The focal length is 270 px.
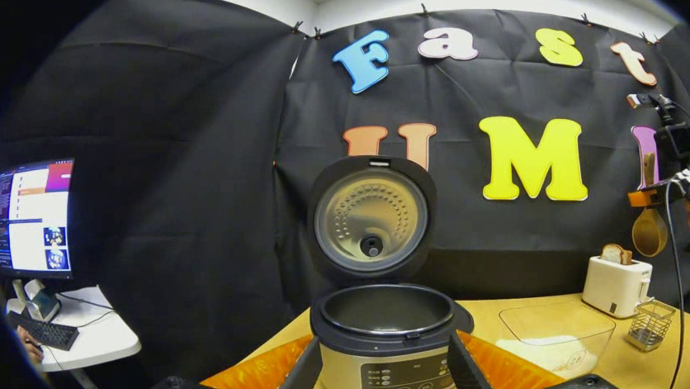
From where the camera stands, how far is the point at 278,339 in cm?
45.2

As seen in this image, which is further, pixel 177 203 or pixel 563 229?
pixel 177 203

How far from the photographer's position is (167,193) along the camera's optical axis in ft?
2.334

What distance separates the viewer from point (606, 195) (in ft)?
1.540

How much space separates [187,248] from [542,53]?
141.8 centimetres

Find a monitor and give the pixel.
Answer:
(29, 213)

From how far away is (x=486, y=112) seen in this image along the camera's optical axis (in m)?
0.695

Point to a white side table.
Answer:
(99, 334)

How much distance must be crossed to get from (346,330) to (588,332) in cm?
52.5

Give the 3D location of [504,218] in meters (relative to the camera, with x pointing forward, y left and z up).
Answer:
(0.636, -0.448, -0.067)

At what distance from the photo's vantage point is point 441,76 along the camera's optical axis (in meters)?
0.801

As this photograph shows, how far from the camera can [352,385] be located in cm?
21.6

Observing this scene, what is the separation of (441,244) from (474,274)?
0.148m

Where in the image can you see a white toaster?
[613,284]

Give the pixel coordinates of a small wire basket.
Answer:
(648, 324)

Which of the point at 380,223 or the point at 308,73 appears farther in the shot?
the point at 308,73

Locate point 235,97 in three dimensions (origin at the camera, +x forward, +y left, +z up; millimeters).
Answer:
(898, 437, 434)

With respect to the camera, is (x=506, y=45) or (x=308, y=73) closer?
(x=506, y=45)

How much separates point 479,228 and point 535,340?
39.7 centimetres

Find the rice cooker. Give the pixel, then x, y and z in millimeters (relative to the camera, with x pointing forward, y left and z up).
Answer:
(392, 379), at (207, -41, -219)

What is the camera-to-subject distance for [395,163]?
39.5 centimetres

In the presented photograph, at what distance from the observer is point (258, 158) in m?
0.946
